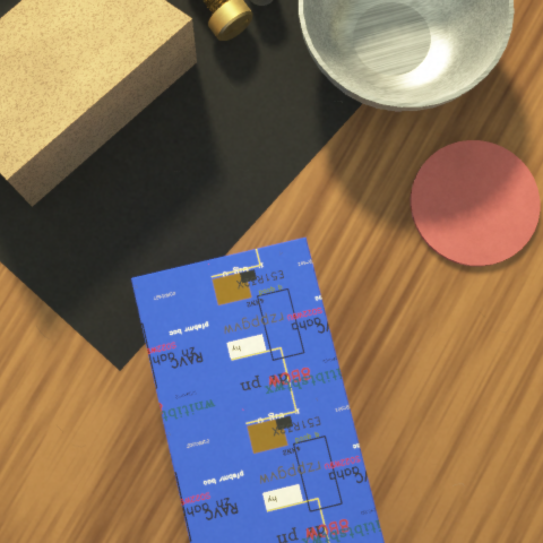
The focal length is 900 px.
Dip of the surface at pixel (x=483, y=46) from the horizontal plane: 63 deg
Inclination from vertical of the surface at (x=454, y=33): 50 deg
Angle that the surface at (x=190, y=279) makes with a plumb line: 90 deg
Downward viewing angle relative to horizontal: 80 deg
